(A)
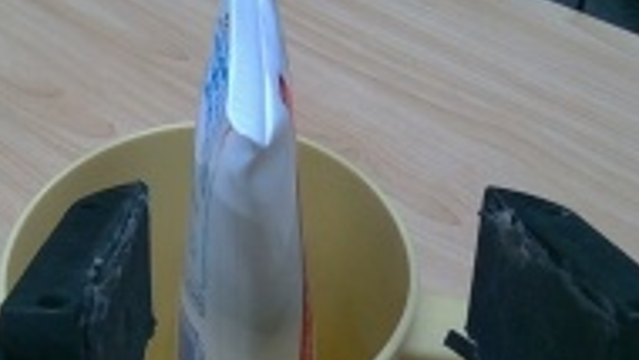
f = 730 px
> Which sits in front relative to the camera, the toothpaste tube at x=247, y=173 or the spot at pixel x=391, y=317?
The toothpaste tube at x=247, y=173
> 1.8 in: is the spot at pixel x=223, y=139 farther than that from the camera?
Yes
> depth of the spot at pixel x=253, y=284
4.8 in
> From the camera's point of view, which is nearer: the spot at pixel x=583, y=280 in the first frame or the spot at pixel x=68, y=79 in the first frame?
The spot at pixel x=583, y=280 in the first frame
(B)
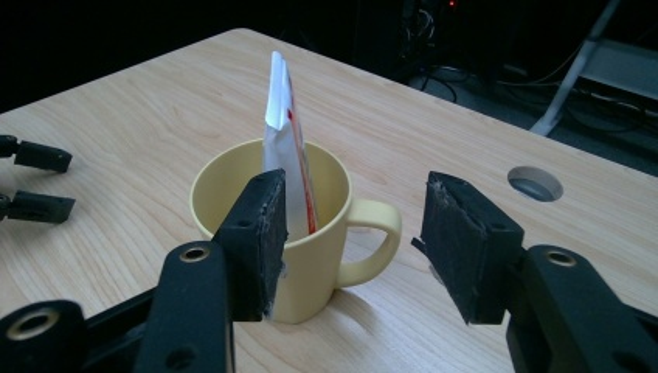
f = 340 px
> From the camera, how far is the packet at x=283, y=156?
5.4 in
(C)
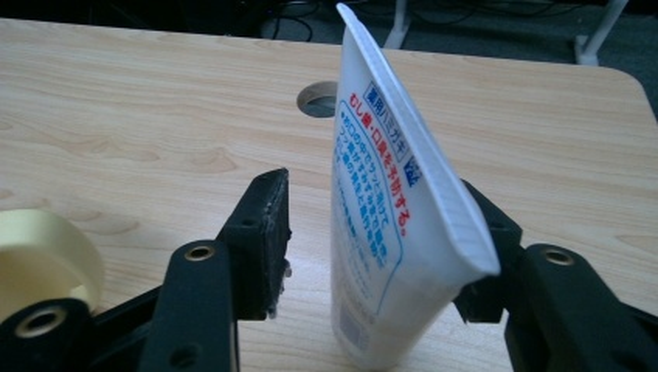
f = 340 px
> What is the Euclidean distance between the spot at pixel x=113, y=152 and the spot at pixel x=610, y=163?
14.6 in
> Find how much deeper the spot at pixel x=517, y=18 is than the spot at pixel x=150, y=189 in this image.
50.4 in
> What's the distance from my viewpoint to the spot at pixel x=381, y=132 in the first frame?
13.3 in
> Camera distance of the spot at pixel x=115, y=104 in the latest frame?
12.3 in
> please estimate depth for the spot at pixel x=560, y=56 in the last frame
52.7 in
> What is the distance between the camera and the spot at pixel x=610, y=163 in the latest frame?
8.9 in
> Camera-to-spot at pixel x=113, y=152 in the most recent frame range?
10.8 in
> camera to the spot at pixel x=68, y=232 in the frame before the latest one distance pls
11.3 in
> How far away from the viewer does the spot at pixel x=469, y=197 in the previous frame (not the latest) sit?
3.3 in
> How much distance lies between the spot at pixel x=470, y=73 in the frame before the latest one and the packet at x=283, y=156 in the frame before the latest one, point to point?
76.1 in
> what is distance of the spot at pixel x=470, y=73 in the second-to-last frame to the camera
71.0 in
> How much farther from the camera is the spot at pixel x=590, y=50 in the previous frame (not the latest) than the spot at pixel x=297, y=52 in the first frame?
32.9 in
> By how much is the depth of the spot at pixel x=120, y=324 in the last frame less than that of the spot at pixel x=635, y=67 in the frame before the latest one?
43.8 in
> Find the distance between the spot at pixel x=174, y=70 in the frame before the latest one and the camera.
19.7 in
